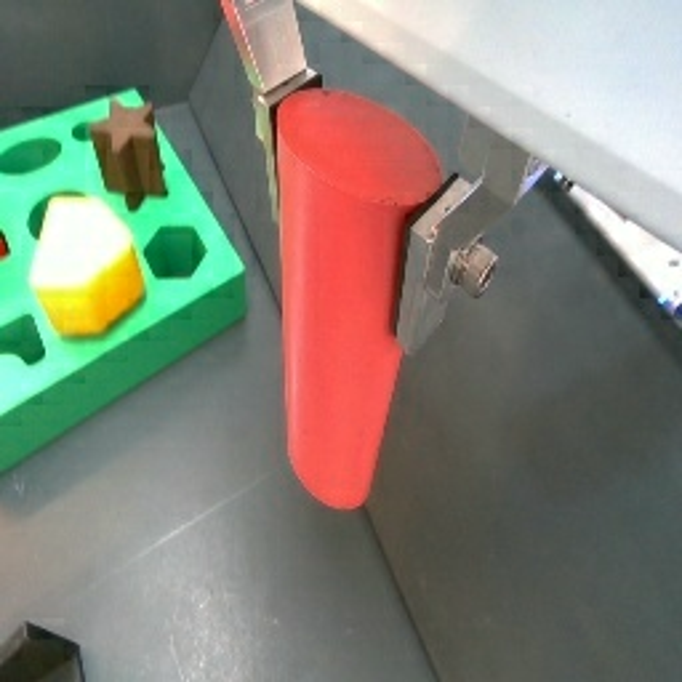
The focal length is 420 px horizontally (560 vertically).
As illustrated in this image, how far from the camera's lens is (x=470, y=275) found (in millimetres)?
110

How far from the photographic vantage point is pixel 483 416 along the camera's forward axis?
0.28m

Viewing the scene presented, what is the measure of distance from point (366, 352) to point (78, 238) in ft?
0.78

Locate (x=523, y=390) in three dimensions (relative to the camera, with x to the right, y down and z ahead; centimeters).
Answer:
(12.5, 2.4, 27.2)

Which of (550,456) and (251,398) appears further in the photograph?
(251,398)

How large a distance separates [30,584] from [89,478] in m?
0.06

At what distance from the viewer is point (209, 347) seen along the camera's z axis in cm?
38.0

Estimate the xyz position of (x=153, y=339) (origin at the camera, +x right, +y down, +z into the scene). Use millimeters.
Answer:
(-145, -1, 335)

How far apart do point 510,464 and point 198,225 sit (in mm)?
295

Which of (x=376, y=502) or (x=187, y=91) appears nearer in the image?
(x=376, y=502)

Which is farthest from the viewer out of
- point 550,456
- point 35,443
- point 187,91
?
point 187,91

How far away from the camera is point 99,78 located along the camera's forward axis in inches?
18.51

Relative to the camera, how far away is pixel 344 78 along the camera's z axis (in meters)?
0.38

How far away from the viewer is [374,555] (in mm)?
322

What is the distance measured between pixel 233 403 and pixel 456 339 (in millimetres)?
190

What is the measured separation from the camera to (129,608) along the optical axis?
0.28 meters

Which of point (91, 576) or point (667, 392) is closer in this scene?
point (667, 392)

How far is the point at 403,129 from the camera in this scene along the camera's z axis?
0.14 m

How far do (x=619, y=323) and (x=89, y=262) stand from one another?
1.110 feet

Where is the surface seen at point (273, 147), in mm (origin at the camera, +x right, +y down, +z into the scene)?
(-21, -50, 144)

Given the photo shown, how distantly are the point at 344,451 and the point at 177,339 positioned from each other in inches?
8.75

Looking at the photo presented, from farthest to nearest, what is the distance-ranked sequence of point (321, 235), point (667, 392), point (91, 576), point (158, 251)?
point (158, 251) → point (91, 576) → point (667, 392) → point (321, 235)

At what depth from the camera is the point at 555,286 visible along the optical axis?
0.27 meters
